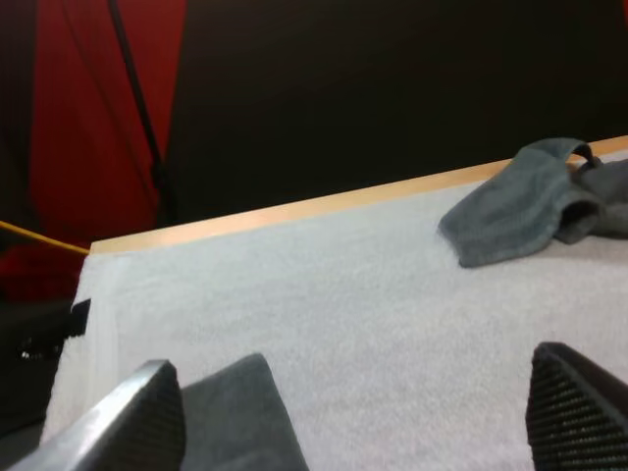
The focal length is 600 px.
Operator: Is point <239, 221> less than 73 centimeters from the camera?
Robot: no
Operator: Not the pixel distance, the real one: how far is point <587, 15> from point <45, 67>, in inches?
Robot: 42.8 inches
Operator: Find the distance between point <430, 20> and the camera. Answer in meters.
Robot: 1.208 meters
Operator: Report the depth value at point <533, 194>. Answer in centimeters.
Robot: 81.2 centimeters
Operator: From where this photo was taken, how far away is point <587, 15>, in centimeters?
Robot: 125.9 centimeters
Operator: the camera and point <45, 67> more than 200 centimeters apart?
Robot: no
